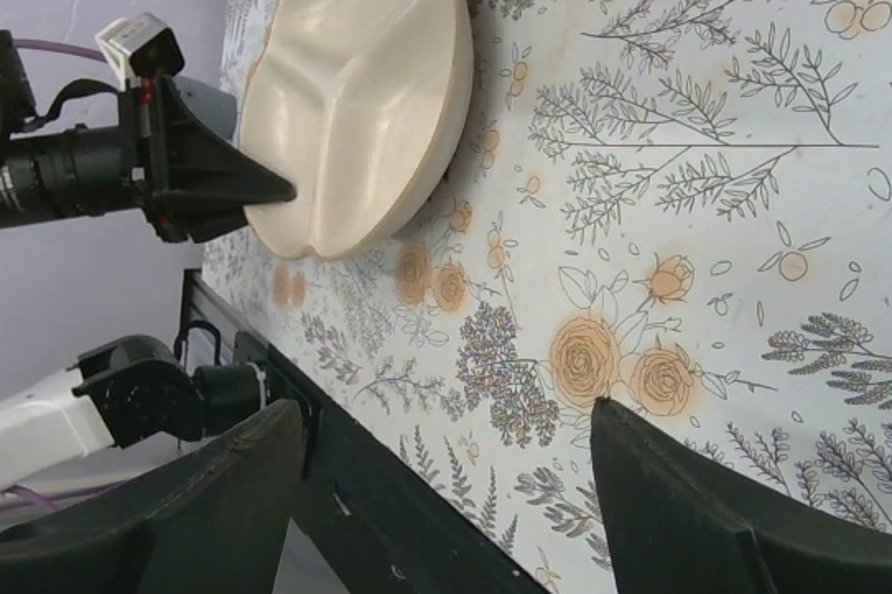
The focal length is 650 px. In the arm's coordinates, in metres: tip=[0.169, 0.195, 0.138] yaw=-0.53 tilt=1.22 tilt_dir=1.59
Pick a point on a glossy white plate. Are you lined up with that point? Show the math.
Glossy white plate: pixel (357, 91)
Spot straight below the gripper: (746, 397)
Gap right in the picture ≈ -0.223 m
Gap up in the picture ≈ 0.177 m
Picture right, in the arm's axes = (cos(yaw), sin(yaw)) = (cos(-0.53), sin(-0.53)) = (0.863, -0.506)
Picture up, in the arm's axes = (-sin(yaw), cos(yaw)) = (0.506, 0.863)
Move = gap right · picture right + gap up · picture up = -0.223 · (0.863, -0.506) + 0.177 · (0.506, 0.863) = (-0.103, 0.266) m
New position = tip + move = (0.169, 0.195) + (-0.103, 0.266) = (0.066, 0.461) m
Distance to move = √((-0.103)² + 0.266²) = 0.285 m
Lined up (within 0.02 m)? 0.285 ≥ 0.02, so no
